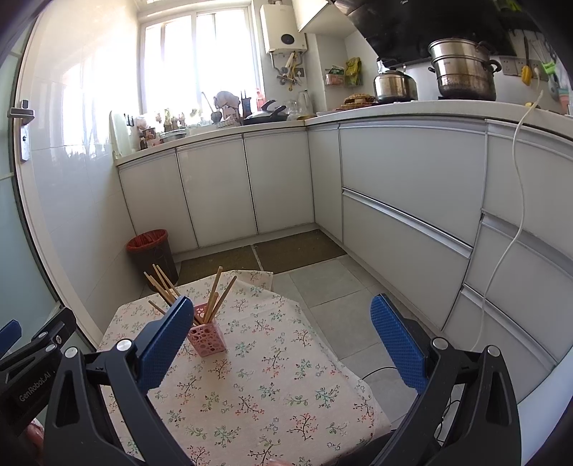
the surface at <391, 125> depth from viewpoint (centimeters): 61
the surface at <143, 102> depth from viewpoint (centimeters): 138
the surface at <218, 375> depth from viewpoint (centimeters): 39
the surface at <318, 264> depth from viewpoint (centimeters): 122
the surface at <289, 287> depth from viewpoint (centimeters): 106
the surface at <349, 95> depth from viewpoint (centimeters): 142
